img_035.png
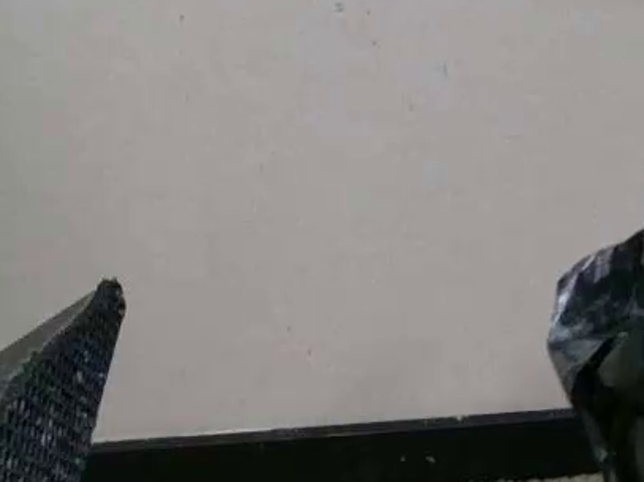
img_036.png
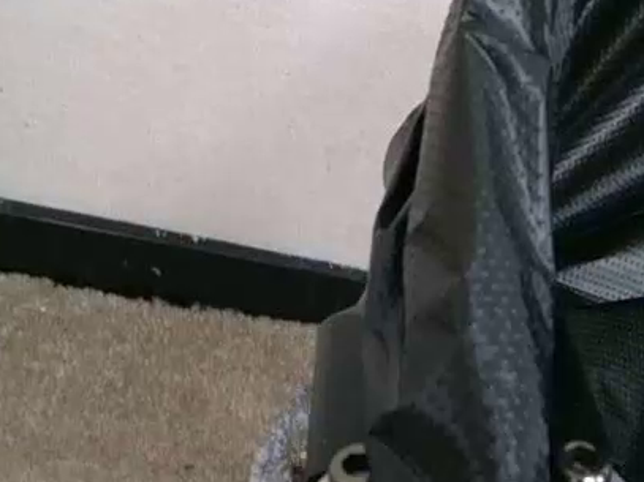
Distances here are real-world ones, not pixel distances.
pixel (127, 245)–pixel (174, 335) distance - 7 cm
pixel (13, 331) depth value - 58 cm
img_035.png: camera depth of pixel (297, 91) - 56 cm
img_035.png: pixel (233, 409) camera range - 66 cm
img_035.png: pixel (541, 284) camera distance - 62 cm
